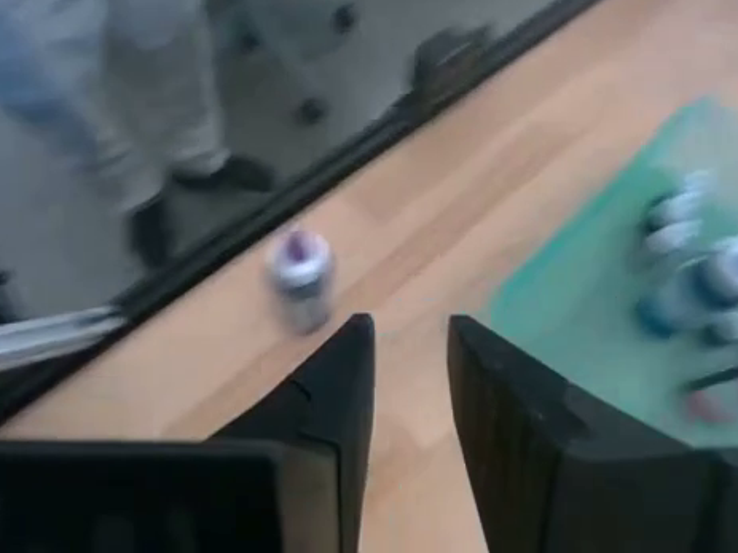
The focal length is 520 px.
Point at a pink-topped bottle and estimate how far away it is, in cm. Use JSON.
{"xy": [302, 255], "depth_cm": 27.9}
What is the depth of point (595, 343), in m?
0.37
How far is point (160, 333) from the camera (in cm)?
35.7
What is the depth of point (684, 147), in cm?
45.6
